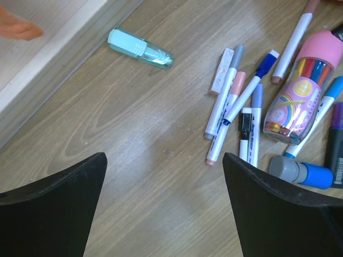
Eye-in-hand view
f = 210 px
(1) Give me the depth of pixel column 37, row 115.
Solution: Roughly 27.8 cm.
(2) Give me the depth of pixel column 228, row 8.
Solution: Roughly 26.8 cm.
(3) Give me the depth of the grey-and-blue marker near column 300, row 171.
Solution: Roughly 24.2 cm.
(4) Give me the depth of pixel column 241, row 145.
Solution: Roughly 26.4 cm.
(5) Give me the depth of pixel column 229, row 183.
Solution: Roughly 13.5 cm.
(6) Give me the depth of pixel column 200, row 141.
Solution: Roughly 27.2 cm.
